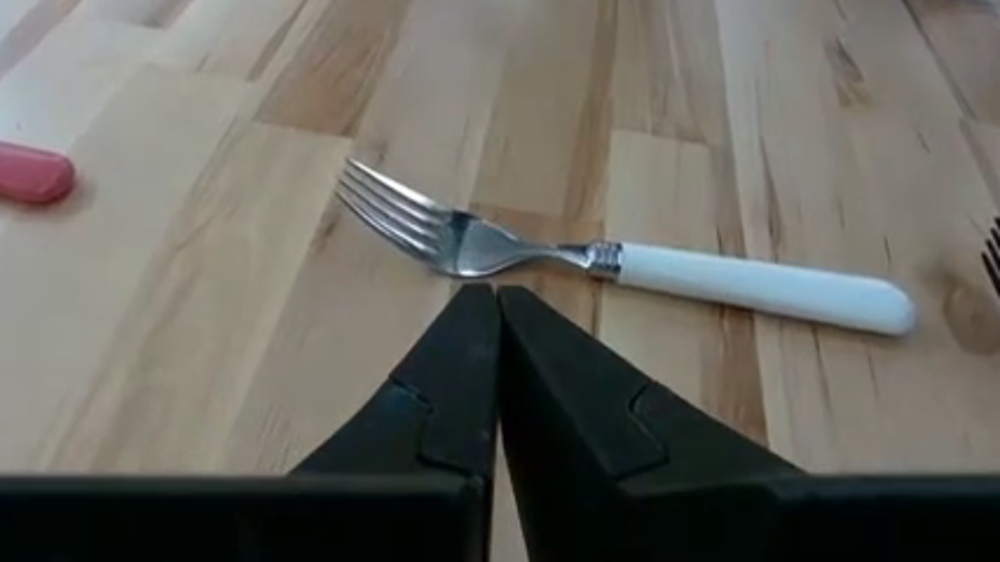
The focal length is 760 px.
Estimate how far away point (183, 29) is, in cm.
30.7
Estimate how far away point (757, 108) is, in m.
0.29
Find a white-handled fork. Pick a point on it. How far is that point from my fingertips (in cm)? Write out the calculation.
Where the fingertips would meet: at (501, 322), depth ≈ 11.0 cm
White-handled fork: at (443, 237), depth ≈ 23.4 cm
Ahead = object depth - fingertip depth = 23.4 - 11.0 = 12.4 cm
Right of the fingertips ≈ -0.6 cm
Down from the fingertips ≈ -0.4 cm
Total distance = sqrt(ahead^2 + right^2 + down^2) = sqrt(12.4^2 + (-0.6)^2 + (-0.4)^2) = 12.4 cm
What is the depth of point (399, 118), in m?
0.28
